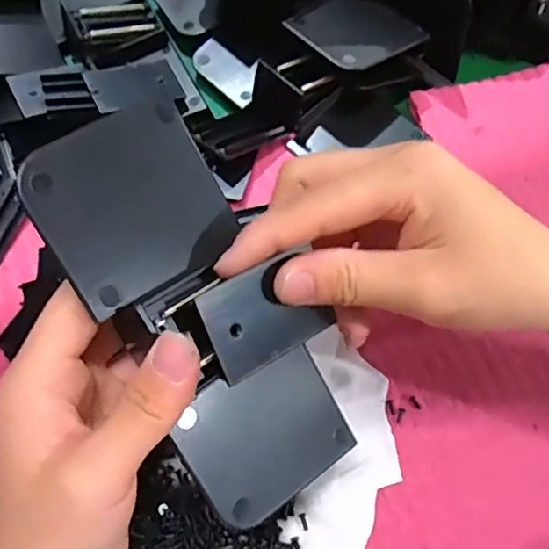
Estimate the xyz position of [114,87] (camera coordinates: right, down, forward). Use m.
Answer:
(-0.099, -0.115, 0.366)

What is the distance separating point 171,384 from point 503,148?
293 millimetres

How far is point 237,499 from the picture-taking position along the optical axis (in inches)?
8.36

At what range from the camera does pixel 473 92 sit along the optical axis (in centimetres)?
40.2

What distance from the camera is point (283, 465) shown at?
0.227 m

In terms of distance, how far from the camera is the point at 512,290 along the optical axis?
0.204 meters

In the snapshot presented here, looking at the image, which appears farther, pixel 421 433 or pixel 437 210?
pixel 421 433

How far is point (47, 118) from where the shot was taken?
1.153 feet

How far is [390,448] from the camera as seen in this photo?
0.283 metres

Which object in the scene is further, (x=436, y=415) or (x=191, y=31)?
(x=191, y=31)

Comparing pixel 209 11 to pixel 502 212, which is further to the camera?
pixel 209 11

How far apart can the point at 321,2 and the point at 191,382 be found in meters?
0.282

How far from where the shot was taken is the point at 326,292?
21.1 centimetres

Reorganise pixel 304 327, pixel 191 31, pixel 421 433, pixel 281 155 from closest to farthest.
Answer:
1. pixel 304 327
2. pixel 421 433
3. pixel 281 155
4. pixel 191 31

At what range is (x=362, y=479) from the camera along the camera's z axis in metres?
0.274

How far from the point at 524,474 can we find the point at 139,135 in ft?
0.796

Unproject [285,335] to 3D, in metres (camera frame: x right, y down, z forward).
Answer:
(0.004, 0.024, 0.218)

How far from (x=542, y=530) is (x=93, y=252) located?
24.4cm

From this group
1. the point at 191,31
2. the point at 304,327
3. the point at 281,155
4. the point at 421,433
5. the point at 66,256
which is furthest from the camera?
the point at 191,31

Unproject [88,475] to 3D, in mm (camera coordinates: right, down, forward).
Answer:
(-57, 62, 170)

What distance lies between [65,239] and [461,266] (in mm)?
137

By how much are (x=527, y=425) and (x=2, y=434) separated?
25.0 centimetres

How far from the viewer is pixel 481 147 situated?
0.381 meters
